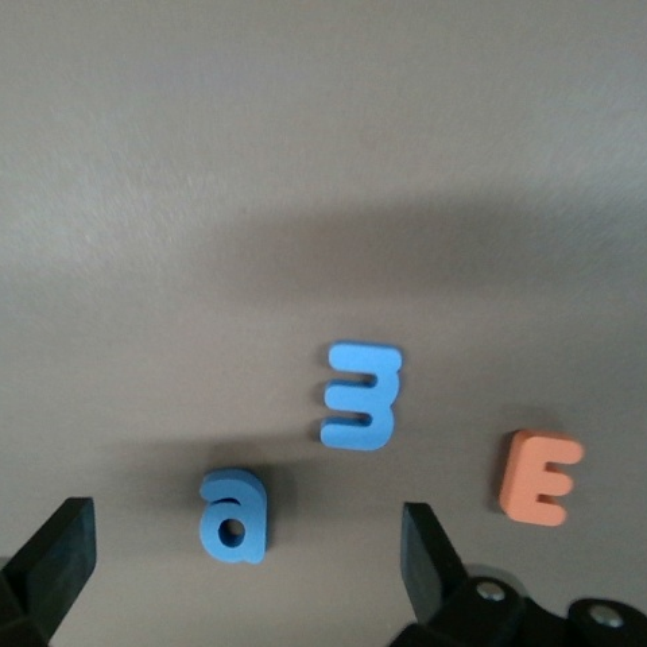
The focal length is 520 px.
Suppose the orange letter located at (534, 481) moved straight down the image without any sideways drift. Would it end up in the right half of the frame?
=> yes
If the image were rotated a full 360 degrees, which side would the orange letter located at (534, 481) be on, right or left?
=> right
